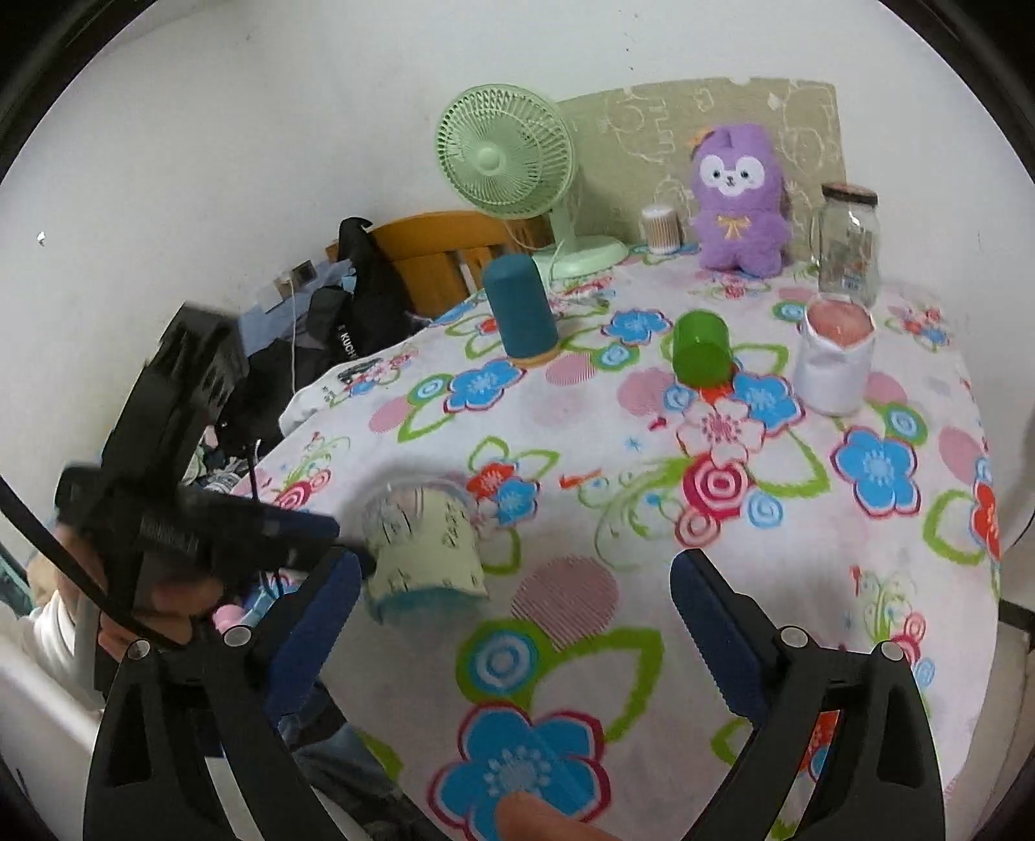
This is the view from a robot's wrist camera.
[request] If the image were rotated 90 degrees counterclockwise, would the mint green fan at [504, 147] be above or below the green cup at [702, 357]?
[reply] Below
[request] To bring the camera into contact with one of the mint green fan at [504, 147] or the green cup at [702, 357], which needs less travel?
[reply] The green cup
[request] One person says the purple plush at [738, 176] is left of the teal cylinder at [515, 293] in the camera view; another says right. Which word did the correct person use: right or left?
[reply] Right
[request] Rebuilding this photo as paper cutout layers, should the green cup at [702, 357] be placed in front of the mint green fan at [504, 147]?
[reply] Yes
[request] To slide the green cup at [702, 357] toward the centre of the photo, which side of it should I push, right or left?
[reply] Right
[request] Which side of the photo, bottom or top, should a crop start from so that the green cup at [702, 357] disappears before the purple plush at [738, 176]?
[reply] Bottom
